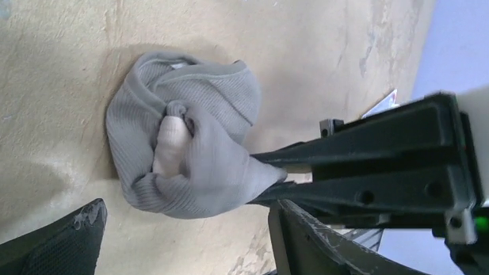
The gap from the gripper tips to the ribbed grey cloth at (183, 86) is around 6.8 centimeters.
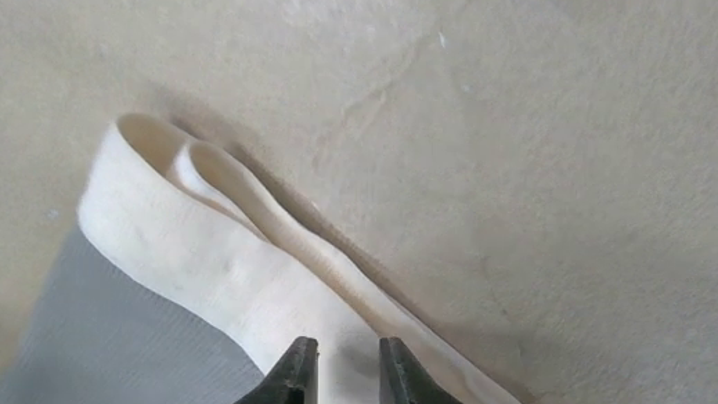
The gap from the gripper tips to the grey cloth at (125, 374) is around 9.8 centimeters.
